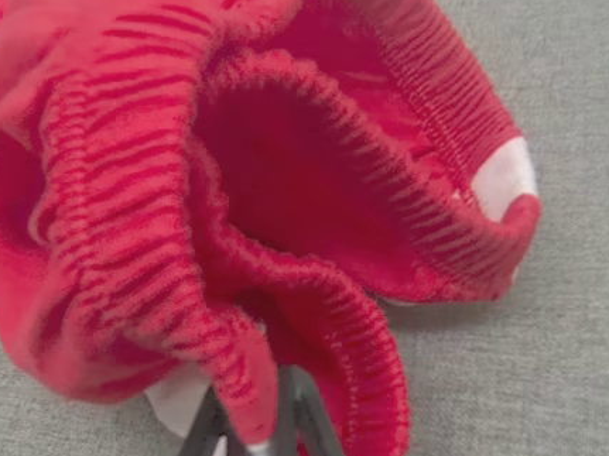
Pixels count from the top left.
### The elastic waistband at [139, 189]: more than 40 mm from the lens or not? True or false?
True

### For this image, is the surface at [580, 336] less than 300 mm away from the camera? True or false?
True

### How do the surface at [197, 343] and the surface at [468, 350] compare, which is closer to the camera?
The surface at [197, 343]

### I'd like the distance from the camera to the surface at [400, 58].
136 mm

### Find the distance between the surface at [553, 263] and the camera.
146 mm

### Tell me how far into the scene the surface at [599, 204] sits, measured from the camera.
153 mm

